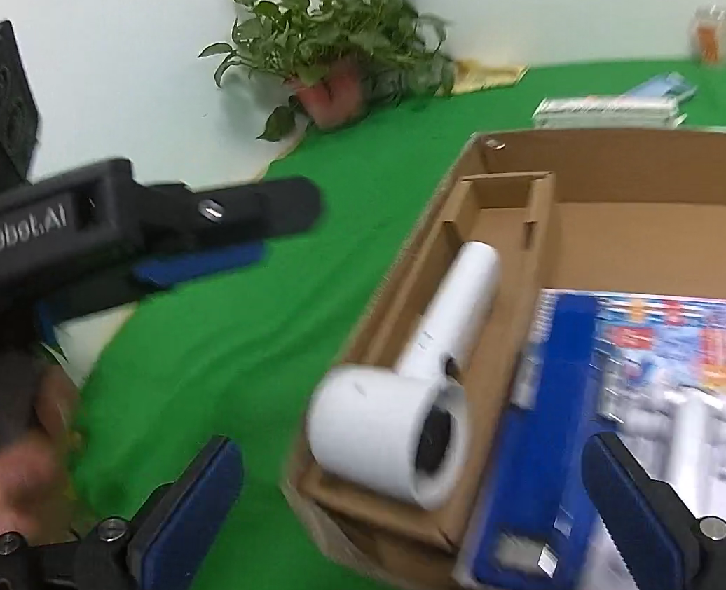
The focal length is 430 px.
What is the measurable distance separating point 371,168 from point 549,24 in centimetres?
49.1

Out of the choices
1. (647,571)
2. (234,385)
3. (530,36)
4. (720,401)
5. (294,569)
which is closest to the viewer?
(647,571)

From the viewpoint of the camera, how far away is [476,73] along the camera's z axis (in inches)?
32.03

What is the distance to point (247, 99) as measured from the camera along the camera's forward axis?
87.4cm

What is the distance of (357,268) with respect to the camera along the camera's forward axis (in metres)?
0.450

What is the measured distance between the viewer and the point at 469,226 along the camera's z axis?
318mm

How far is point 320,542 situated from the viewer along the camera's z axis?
170mm

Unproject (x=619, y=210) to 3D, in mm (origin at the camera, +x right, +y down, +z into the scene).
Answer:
(222, -77, 328)

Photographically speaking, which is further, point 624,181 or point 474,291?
point 624,181

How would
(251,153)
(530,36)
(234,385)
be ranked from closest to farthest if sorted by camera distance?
1. (234,385)
2. (530,36)
3. (251,153)

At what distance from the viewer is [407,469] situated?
158mm

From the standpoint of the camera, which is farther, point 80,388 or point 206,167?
point 206,167

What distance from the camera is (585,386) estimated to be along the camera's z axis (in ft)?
0.506

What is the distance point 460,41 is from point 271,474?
2.931ft

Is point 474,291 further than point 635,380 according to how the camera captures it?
Yes

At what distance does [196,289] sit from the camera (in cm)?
58.2

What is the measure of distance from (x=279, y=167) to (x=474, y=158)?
57.3 cm

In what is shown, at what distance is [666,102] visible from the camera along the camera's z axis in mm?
381

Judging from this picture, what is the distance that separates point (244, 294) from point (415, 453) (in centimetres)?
39.2

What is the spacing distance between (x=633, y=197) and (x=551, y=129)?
9.6 cm

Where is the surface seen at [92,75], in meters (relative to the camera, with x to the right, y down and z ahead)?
(-0.484, -0.384, 0.580)

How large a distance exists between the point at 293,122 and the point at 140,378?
2.345ft

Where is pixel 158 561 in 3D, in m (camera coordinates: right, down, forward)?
(-0.040, 0.048, 0.063)
